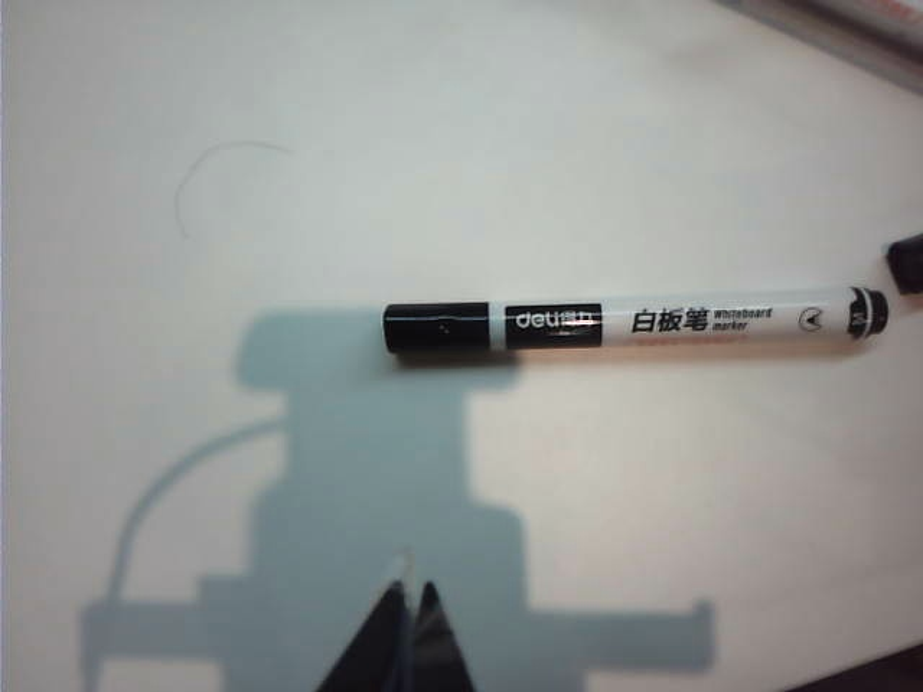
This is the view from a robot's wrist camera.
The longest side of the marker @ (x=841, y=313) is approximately 5.6 in.
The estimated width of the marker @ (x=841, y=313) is 0.5 in.
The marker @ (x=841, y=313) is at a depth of 7.3 in.
